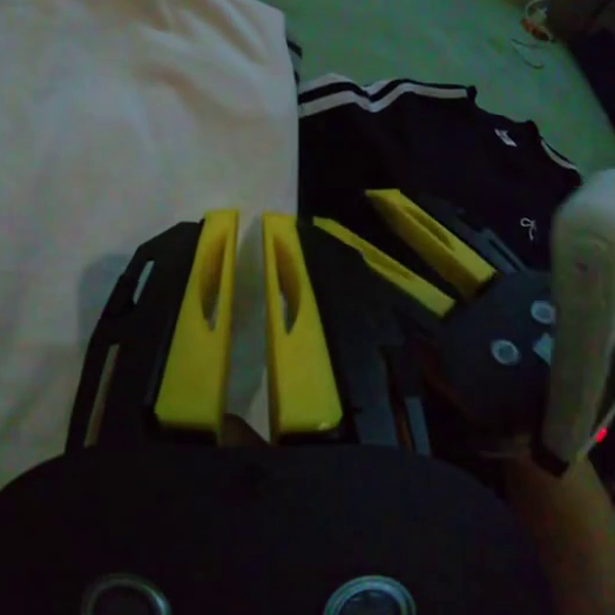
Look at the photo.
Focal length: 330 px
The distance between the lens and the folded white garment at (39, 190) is 131 millimeters.
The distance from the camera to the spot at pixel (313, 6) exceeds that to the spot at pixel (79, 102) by 263 millimeters.
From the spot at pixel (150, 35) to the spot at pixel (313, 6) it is 416 millimeters.
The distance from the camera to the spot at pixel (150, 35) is 159 millimeters.
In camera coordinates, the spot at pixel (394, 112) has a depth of 367 millimeters.
